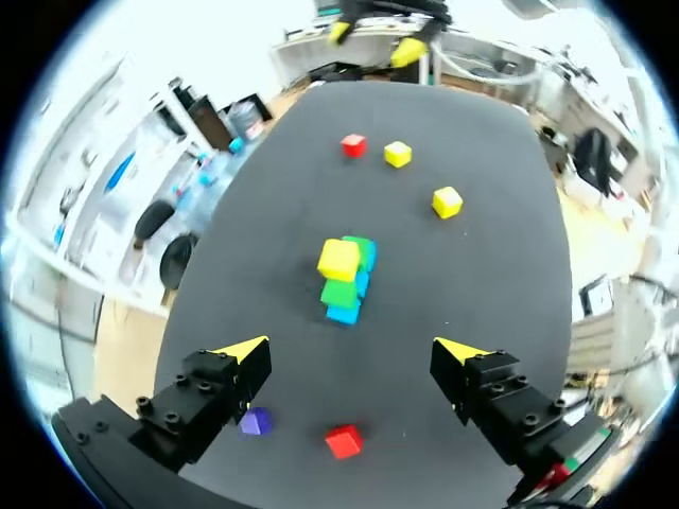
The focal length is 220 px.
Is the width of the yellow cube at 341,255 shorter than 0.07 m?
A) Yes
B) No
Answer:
A)
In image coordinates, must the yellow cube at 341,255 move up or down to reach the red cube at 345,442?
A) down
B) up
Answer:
A)
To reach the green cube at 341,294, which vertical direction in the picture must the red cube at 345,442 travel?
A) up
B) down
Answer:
A)
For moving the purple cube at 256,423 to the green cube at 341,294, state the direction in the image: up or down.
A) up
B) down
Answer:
A)
